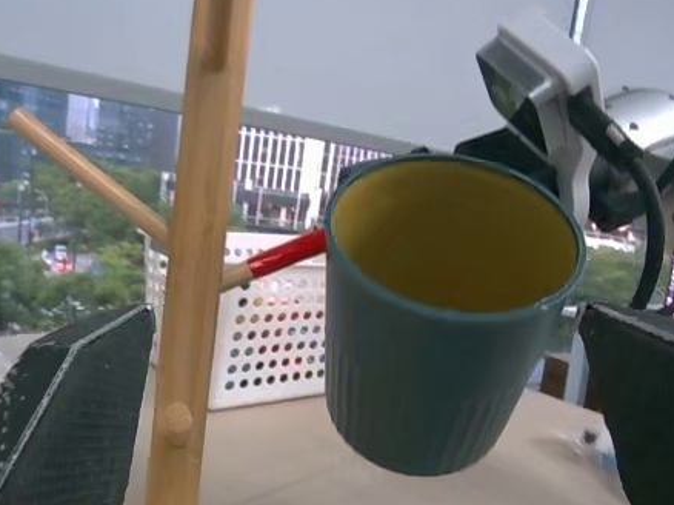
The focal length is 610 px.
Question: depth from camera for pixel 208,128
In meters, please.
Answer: 0.214 meters

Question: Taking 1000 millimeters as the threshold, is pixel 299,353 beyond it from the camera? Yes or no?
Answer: no

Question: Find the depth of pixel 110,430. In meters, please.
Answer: 0.078 meters

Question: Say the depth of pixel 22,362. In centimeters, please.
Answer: 7.0 centimeters

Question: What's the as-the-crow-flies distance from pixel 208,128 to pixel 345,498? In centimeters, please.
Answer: 30.0 centimeters

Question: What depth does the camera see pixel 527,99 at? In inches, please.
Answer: 9.1 inches

